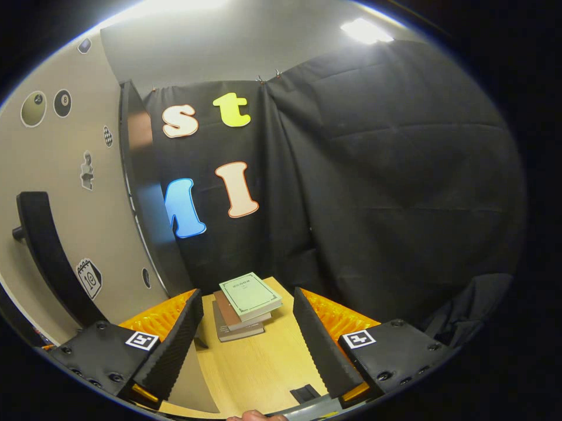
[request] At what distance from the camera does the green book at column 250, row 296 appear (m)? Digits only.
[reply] 0.580
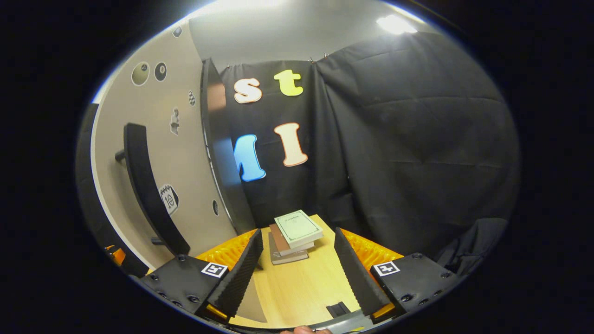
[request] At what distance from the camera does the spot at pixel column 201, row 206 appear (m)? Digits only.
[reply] 0.229
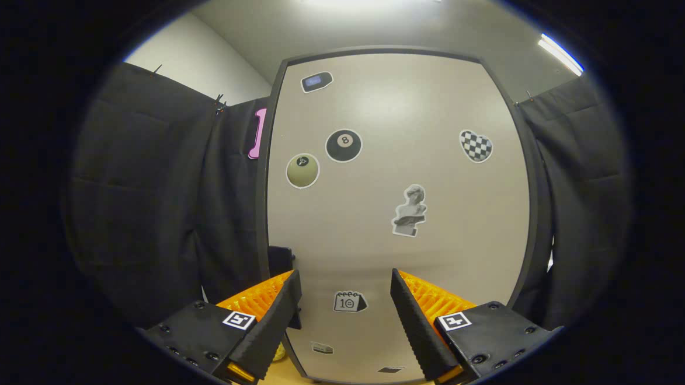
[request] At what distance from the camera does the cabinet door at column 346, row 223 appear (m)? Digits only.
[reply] 0.212
